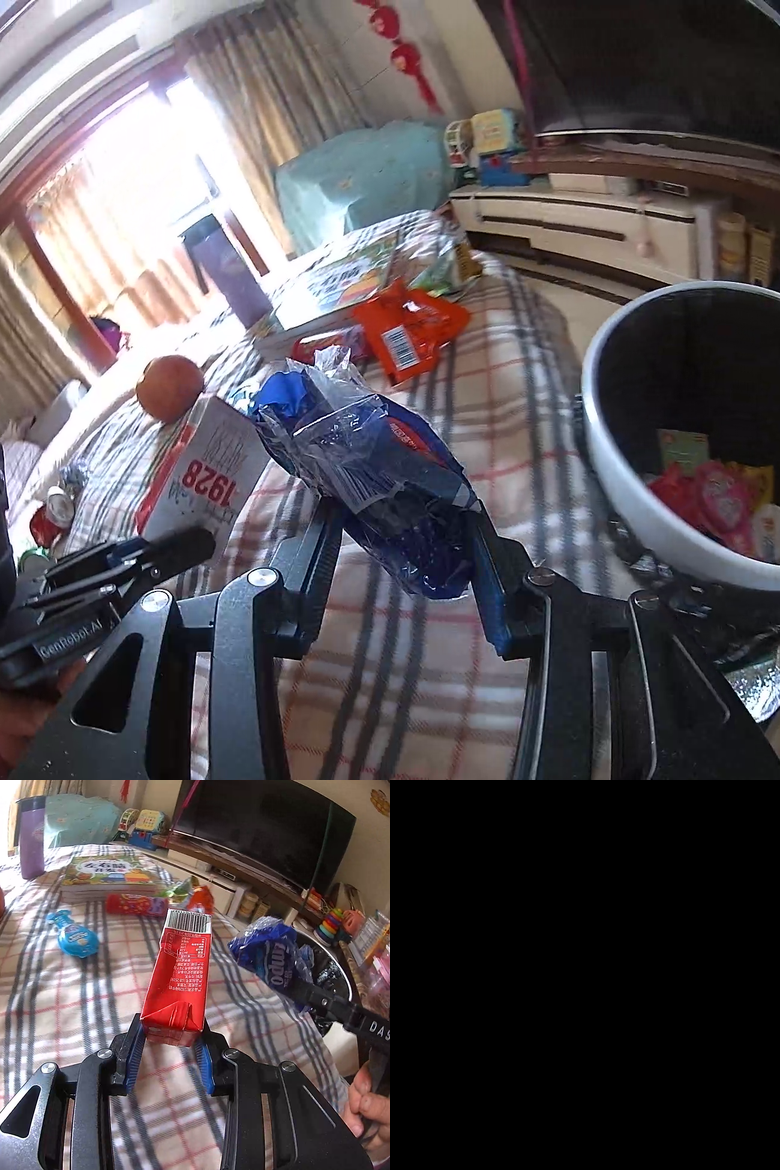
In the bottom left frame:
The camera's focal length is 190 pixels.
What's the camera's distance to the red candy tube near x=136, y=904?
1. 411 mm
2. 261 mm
2
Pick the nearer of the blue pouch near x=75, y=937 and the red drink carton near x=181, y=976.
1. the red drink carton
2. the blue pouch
1
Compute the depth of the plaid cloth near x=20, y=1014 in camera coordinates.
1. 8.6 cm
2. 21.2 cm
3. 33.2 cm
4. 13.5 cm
4
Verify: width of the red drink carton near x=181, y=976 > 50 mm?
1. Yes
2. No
2
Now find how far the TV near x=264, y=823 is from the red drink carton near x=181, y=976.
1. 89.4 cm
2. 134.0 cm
2
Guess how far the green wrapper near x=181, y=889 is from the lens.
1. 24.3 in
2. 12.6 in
2
